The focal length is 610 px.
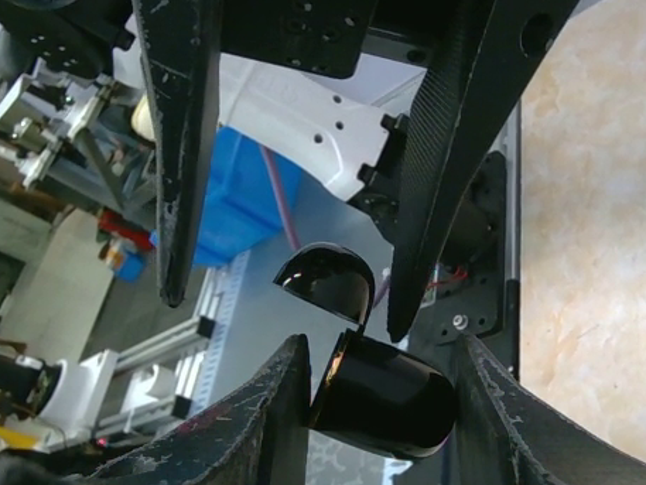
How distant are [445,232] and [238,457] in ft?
0.270

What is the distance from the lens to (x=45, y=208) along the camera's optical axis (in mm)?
5415

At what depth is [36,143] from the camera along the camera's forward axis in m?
3.332

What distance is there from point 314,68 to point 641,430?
1.046 ft

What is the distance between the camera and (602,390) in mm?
394

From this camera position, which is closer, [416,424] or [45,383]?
[416,424]

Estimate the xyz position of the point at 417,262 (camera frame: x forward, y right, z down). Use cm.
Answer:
(14.7, 2.3, 0.5)

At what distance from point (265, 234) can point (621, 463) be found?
0.839 metres

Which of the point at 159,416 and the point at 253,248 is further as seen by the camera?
the point at 253,248

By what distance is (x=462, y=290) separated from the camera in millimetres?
536

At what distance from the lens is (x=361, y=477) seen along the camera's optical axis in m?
0.527

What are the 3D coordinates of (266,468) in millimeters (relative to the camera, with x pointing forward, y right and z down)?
(87, -8, 32)

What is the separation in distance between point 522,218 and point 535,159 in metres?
0.065

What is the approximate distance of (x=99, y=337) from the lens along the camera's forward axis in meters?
4.253

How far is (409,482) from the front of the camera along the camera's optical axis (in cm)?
48.2

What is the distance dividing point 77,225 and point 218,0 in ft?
18.056

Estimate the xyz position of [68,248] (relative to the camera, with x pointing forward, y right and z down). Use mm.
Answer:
(5177, -2006, 53)

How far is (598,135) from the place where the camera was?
51.1 centimetres

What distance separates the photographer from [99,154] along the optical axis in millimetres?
3132

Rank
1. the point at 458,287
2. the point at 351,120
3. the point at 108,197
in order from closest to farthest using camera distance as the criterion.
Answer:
the point at 351,120, the point at 458,287, the point at 108,197

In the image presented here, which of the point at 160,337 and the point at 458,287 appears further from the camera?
the point at 160,337

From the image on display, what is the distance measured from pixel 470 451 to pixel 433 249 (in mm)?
52

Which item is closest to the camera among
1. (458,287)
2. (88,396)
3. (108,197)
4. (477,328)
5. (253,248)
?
(477,328)
